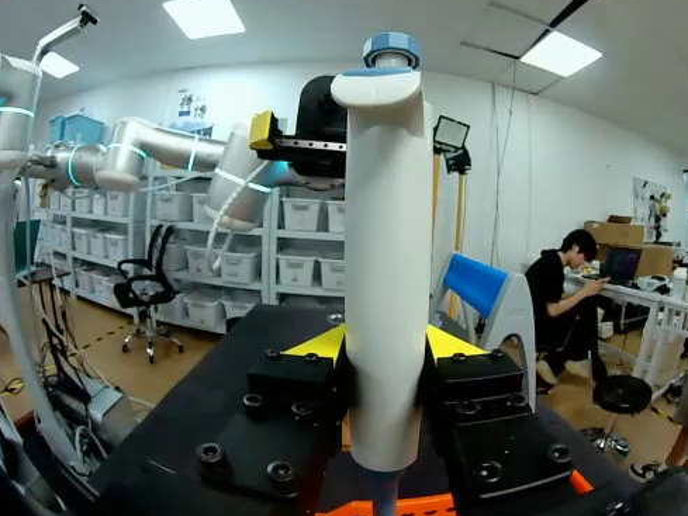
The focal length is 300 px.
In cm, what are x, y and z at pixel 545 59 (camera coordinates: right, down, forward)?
(173.3, -172.1, 172.1)

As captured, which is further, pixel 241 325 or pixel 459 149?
pixel 459 149

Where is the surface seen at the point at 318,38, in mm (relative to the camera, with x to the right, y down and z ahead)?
(-294, -1884, 2074)

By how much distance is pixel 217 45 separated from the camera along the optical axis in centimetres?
212.7

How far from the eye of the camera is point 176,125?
2.567 m

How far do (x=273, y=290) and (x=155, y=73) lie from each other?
2937 mm

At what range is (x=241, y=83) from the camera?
2.509 meters

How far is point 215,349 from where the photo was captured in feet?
2.166

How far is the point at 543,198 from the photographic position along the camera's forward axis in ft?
8.548

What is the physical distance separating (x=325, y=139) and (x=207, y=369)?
0.531 meters

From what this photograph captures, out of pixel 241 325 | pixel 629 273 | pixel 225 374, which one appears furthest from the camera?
pixel 629 273

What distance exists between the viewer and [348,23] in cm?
182.1

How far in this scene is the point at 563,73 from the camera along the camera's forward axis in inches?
72.24

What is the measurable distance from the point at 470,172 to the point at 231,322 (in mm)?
2494

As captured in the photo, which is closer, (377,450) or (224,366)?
(377,450)

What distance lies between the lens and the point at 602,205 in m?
2.594

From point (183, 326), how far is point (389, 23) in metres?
3.147

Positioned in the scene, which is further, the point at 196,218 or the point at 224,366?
the point at 196,218

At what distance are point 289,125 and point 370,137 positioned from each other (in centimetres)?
280.7

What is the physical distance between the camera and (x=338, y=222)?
2167mm

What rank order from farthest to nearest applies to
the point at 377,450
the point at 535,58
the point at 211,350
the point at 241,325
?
the point at 535,58 → the point at 241,325 → the point at 211,350 → the point at 377,450

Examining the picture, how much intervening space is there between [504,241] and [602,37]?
220.3 cm

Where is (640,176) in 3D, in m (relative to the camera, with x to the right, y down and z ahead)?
(4.211, -1.018, 2.511)
